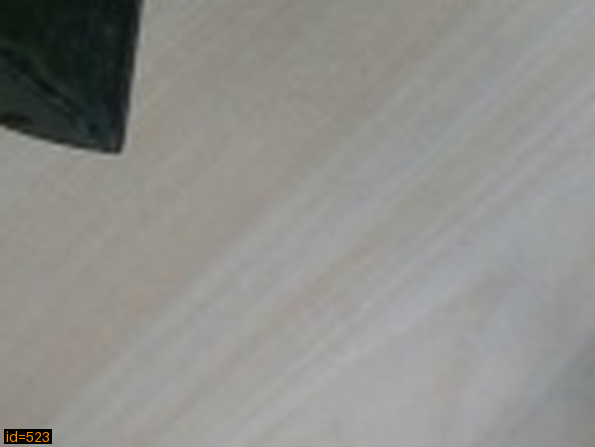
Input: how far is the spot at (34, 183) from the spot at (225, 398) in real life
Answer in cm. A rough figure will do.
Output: 7
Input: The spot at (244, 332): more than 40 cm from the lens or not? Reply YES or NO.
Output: NO.
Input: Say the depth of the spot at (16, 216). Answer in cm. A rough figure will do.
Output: 27
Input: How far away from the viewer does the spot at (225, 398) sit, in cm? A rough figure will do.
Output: 27
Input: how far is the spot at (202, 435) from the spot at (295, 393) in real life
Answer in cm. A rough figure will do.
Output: 3
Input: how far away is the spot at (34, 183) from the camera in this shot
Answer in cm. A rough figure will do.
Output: 26
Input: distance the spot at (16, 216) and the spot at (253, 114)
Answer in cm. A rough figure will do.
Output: 6
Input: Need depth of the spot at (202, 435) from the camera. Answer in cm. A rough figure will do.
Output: 28
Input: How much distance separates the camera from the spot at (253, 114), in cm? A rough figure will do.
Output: 25
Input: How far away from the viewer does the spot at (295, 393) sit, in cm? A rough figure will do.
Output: 27
